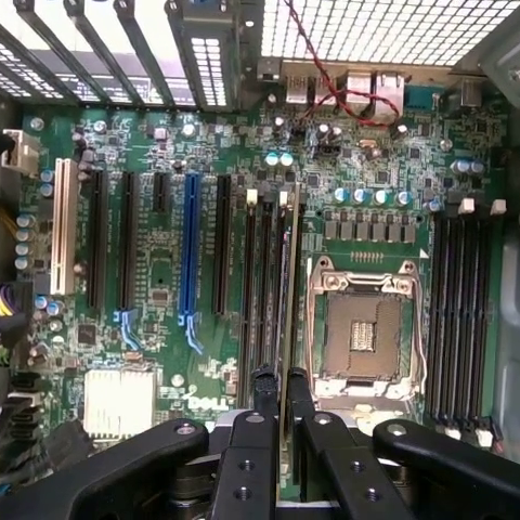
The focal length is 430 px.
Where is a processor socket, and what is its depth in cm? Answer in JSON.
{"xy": [366, 335], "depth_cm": 28.1}
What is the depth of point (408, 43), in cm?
22.1
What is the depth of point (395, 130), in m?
0.27
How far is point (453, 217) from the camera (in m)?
0.27
